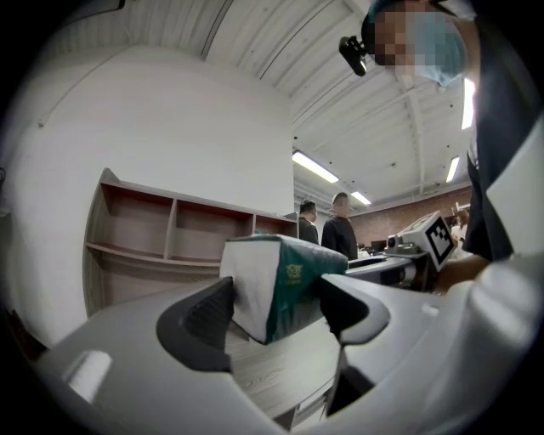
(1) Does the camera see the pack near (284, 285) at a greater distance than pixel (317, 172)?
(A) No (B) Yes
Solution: (A) No
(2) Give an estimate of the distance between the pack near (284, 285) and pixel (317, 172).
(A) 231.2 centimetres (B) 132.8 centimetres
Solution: (A) 231.2 centimetres
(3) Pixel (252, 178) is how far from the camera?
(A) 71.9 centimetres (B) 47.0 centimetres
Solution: (A) 71.9 centimetres
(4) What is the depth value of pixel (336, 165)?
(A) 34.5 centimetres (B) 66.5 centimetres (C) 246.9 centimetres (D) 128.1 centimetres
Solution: (C) 246.9 centimetres
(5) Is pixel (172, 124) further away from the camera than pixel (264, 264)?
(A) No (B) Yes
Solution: (B) Yes
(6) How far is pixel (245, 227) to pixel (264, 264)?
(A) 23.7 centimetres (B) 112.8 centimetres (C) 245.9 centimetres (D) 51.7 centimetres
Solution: (D) 51.7 centimetres
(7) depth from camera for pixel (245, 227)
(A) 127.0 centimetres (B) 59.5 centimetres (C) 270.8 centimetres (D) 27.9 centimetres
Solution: (B) 59.5 centimetres
